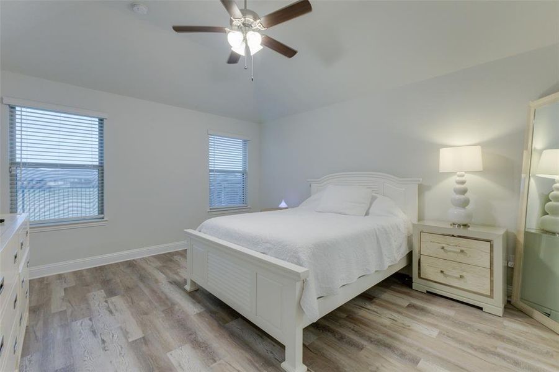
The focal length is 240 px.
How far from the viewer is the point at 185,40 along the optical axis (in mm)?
2885

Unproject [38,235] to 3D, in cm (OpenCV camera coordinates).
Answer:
(-283, 59, 284)

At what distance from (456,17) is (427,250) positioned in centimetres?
220

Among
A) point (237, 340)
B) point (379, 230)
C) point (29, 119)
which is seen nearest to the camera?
point (237, 340)

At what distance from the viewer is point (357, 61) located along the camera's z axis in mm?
2932

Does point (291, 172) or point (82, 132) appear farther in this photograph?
point (291, 172)

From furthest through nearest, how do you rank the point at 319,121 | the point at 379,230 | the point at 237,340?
the point at 319,121 → the point at 379,230 → the point at 237,340

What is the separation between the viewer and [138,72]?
3111mm

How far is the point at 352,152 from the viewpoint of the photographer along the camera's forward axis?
11.8 feet

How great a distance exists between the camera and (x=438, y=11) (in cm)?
217

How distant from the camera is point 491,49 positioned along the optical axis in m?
2.36

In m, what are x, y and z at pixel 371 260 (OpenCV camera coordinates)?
(0.79, 0.64, 2.08)

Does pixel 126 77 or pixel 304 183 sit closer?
pixel 126 77

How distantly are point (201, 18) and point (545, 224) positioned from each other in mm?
3694

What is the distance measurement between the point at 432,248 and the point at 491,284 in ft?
1.66

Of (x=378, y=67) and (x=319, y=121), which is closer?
(x=378, y=67)

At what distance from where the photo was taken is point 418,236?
2543mm

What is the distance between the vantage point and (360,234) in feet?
6.66

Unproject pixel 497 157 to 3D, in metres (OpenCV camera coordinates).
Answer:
(2.21, -0.29, 2.46)

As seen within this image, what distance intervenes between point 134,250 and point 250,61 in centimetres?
319

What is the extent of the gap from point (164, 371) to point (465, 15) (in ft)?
11.8

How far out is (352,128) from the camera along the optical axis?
3.61 m

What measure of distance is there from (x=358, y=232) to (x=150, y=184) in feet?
10.3
